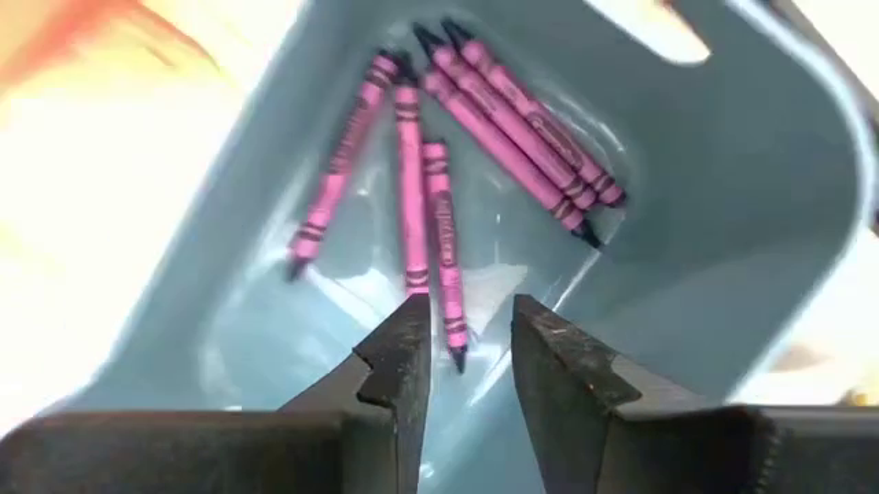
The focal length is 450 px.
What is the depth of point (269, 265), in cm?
17.3
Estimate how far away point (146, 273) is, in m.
0.176
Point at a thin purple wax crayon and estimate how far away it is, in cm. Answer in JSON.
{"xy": [459, 70], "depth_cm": 15.6}
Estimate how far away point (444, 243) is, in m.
0.169
